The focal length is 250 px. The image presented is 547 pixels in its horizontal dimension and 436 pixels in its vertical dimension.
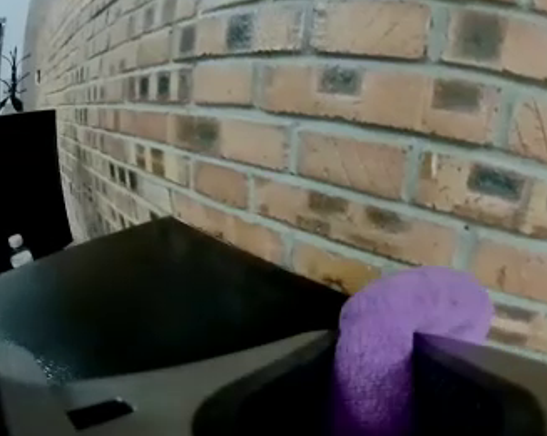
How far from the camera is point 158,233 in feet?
1.212

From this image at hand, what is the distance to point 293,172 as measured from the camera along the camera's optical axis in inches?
10.54

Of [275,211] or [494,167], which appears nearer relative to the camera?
[494,167]

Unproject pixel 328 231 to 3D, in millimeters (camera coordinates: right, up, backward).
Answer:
(56, -14, -260)

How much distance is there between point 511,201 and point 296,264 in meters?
0.238

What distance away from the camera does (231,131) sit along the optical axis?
0.311m

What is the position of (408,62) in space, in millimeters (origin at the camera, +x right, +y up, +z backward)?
(100, 129, -162)

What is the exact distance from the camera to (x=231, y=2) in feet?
0.861

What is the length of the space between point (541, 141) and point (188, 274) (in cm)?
35.8

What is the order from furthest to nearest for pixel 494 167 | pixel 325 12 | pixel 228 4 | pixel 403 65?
pixel 228 4 > pixel 325 12 > pixel 403 65 > pixel 494 167

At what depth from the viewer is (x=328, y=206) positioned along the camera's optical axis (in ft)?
0.824

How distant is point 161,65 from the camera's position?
0.382m

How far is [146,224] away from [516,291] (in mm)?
468

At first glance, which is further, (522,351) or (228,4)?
(228,4)

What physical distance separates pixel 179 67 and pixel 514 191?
1.443 feet

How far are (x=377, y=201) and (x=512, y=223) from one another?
12.3 centimetres

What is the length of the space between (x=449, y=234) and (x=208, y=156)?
31.0 cm

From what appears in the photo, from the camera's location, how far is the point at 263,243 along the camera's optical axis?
1.083ft

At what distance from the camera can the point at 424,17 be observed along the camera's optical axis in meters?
0.142

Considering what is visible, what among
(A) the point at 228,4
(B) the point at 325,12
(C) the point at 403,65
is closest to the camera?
(C) the point at 403,65

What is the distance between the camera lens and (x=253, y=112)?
0.281 metres

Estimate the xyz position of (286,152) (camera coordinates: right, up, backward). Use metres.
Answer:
(0.012, 0.069, -0.266)

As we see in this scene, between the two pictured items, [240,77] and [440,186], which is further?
[240,77]
